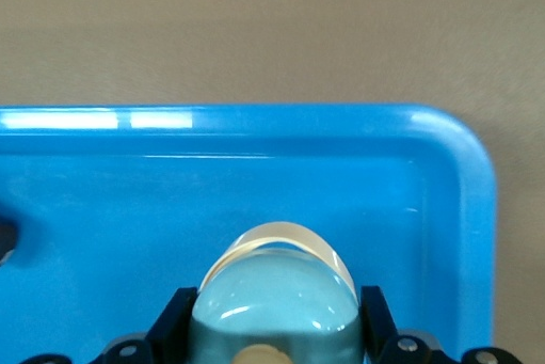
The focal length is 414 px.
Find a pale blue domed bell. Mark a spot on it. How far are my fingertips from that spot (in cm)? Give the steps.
Where the fingertips would meet: pixel (278, 303), depth ≈ 16.4 cm
Pale blue domed bell: pixel (276, 345), depth ≈ 11.9 cm
Forward = object depth - fingertip depth = 11.9 - 16.4 = -4.5 cm
Right of the fingertips ≈ 0.3 cm
Down from the fingertips ≈ -0.4 cm
Total distance = sqrt(forward^2 + right^2 + down^2) = sqrt((-4.5)^2 + 0.3^2 + (-0.4)^2) = 4.5 cm
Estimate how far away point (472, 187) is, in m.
0.167
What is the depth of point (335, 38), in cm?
20.1
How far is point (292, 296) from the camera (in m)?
0.125
